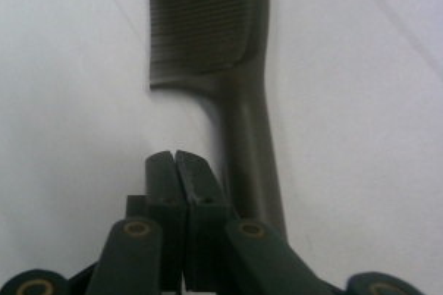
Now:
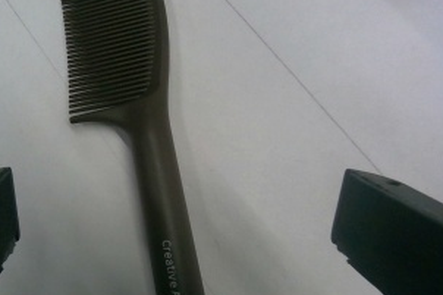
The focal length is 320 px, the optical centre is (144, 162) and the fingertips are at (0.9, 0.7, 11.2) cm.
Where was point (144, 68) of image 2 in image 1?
[238, 35]
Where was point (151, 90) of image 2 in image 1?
[246, 59]
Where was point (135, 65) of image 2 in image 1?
[228, 32]
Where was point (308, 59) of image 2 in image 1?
out of view
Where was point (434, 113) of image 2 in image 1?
out of view
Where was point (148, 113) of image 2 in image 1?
[242, 86]
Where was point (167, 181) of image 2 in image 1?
[262, 161]
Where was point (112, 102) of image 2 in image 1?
[199, 70]
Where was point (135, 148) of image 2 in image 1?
[223, 122]
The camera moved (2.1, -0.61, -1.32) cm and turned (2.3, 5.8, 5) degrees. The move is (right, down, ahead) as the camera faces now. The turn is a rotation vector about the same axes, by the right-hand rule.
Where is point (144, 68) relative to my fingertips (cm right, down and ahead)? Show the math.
In image 1: (238, 35)
Lens distortion: small
With the camera's turn undone = (238, 35) rotated by (-2.3, -5.8, -5) degrees = (192, 46)
Shift in x = 192 − 144 = 48 px
Pixels from centre = 192 − 144 = 48 px
Depth = (focal length × move right − pixels from centre × move ahead) ÷ shift = (320 × 2.1 − 48 × (-1.32)) ÷ 48 = (672 − (-63.36)) ÷ 48 = 735.36 ÷ 48 = 15.3 cm
Right of the camera = (x − centre x) × depth ÷ focal length = (144 − 144) × 15.3 ÷ 320 = 0.0 cm
Down from the camera = (y − centre y) × depth ÷ focal length = (68 − 162) × 15.3 ÷ 320 = -4.5 cm
From the fingertips = (right, down, depth) − fingertips = (0.0, -4.5, 15.3) − (0.9, 0.7, 11.2) = (-0.9, -5.2, 4.1) cm
Between the fingers? no
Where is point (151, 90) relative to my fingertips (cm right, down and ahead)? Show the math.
In image 1: (246, 59)
Lens distortion: small
With the camera's turn undone = (246, 59) rotated by (-2.3, -5.8, -5) degrees = (202, 69)
Shift in x = 202 − 151 = 51 px
Pixels from centre = 202 − 144 = 58 px
Depth = (focal length × move right − pixels from centre × move ahead) ÷ shift = (320 × 2.1 − 58 × (-1.32)) ÷ 51 = (672 − (-76.56)) ÷ 51 = 748.56 ÷ 51 = 14.7 cm
Right of the camera = (x − centre x) × depth ÷ focal length = (151 − 144) × 14.7 ÷ 320 = 0.3 cm
Down from the camera = (y − centre y) × depth ÷ focal length = (90 − 162) × 14.7 ÷ 320 = -3.3 cm
From the fingertips = (right, down, depth) − fingertips = (0.3, -3.3, 14.7) − (0.9, 0.7, 11.2) = (-0.6, -4.0, 3.5) cm
Between the fingers? no
